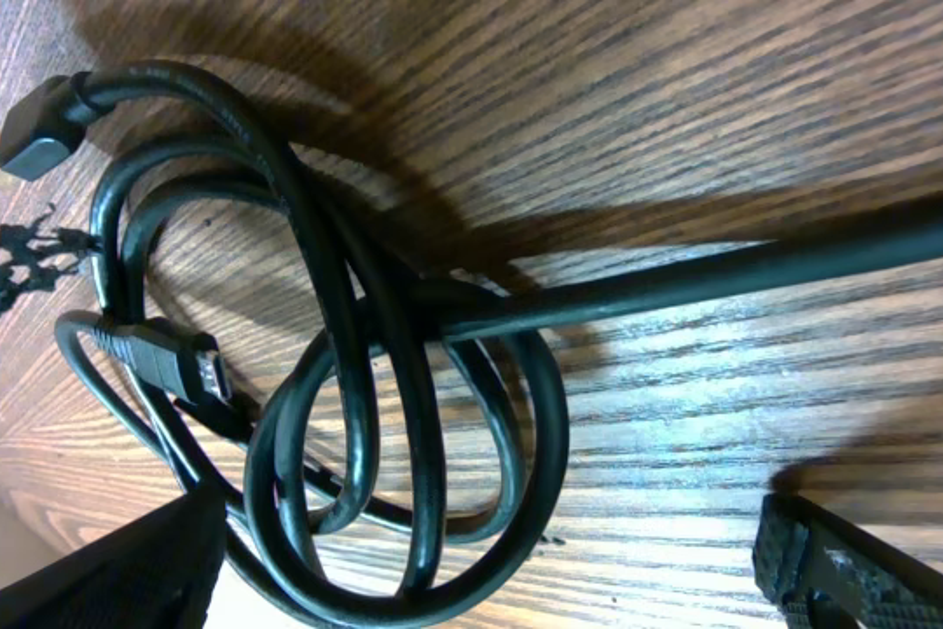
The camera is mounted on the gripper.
Operator: Could you tell me how far to the left or right the black connector seen at 173,357 is from the fingers in millimeters?
Robot: 68 to the left
Operator: What advance is still needed to bring the fingertips level with the black connector seen at 173,357 in millimeters? Digits only.
Robot: 31
